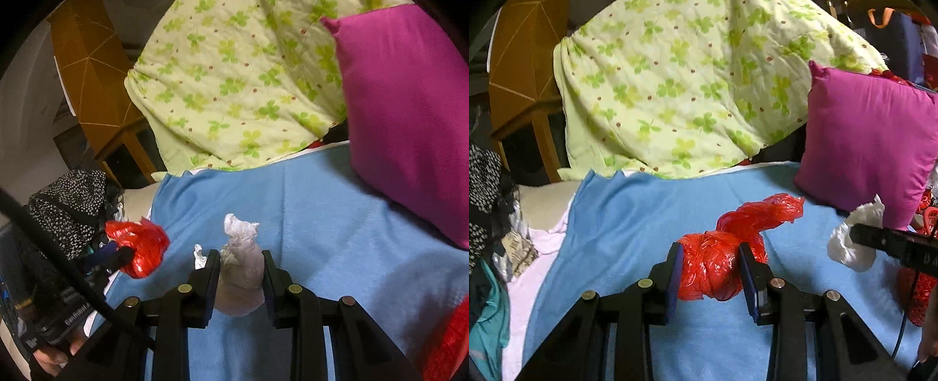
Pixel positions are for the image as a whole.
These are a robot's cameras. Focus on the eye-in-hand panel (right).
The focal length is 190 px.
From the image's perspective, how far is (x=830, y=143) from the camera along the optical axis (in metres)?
0.360

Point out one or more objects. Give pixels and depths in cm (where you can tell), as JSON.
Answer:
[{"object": "pale pink sheet", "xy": [523, 283]}, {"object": "tied red plastic bag", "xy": [724, 258], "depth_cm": 11.7}, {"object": "clover-print quilt", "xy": [684, 79], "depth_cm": 76.4}, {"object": "blue blanket", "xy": [635, 221], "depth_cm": 46.2}]

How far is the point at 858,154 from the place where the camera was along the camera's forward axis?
0.301 metres

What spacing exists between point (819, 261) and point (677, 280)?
303 mm

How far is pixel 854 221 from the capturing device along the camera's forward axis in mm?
132

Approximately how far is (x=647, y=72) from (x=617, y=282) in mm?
829

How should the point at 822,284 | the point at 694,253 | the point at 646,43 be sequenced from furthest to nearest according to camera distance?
the point at 646,43, the point at 822,284, the point at 694,253

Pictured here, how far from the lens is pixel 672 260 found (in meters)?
0.100

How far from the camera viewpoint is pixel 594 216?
44.8 centimetres

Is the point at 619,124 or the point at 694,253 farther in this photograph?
the point at 619,124

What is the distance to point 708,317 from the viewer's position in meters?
0.237

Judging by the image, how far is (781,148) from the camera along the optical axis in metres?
0.782

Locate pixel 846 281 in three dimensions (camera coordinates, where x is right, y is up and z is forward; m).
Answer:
(0.254, -0.159, 0.237)

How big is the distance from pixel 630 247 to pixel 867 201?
0.546 meters

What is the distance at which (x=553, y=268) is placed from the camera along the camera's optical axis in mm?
323

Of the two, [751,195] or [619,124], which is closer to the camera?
[751,195]

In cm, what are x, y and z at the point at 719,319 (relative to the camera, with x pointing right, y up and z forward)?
(2.3, -18.9, 23.2)

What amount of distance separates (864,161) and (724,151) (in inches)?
22.06
